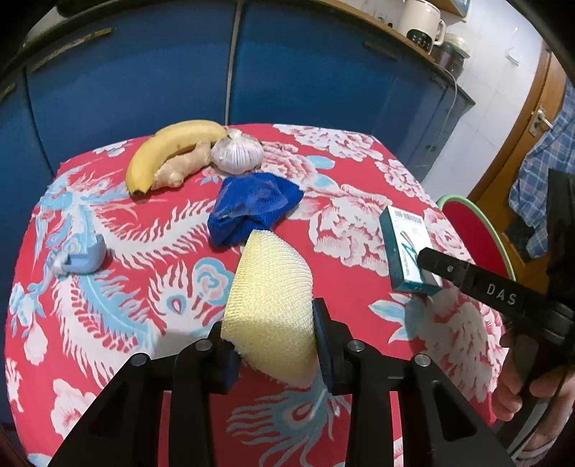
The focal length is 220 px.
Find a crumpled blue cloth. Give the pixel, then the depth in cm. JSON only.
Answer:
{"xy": [252, 208], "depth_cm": 15.7}

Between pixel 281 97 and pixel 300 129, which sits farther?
pixel 281 97

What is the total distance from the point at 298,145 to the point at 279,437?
317 mm

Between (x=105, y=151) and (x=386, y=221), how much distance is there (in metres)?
0.384

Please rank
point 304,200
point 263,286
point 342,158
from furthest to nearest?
point 342,158 → point 304,200 → point 263,286

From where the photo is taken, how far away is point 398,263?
0.564ft

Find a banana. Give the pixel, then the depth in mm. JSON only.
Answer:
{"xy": [169, 151], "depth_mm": 206}

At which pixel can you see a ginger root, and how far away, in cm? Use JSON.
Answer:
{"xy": [183, 167], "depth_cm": 19.5}

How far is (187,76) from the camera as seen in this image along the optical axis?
0.270 meters

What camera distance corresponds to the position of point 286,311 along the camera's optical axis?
0.297 ft

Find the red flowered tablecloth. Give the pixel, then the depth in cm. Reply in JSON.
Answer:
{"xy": [180, 252], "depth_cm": 16.0}

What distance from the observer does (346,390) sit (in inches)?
2.45

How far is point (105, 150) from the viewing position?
0.228 meters

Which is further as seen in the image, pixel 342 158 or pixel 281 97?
pixel 281 97

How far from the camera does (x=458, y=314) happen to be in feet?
0.549

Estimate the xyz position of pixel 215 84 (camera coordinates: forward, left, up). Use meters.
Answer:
(0.309, 0.121, 0.290)

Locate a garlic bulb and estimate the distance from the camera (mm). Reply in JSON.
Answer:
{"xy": [237, 153], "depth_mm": 200}

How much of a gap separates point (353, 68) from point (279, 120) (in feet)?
0.770

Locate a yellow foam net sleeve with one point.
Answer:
[271,305]

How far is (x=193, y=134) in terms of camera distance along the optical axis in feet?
0.728

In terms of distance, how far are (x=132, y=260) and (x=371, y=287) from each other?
0.638ft

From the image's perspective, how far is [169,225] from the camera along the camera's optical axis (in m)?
0.172

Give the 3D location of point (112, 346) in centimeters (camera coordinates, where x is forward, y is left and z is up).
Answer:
(10.6, 11.5, -6.8)
